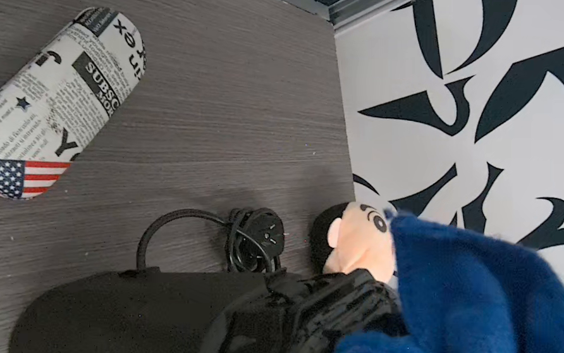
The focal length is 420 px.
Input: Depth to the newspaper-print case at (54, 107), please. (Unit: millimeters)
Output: From the viewpoint of this photo, the newspaper-print case at (54, 107) is 278 mm away.
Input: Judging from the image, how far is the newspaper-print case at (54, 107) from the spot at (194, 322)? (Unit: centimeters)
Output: Taking depth into account, the newspaper-print case at (54, 107) and the spot at (194, 322) are 18.9 cm apart.
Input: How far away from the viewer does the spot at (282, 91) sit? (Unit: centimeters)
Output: The spot at (282, 91) appears at a camera distance of 55.7 cm.
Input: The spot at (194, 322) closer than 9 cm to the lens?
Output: No
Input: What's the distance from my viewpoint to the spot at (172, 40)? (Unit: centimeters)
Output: The spot at (172, 40) lies at roughly 42.6 cm from the camera.
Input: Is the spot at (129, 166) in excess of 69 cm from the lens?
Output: No
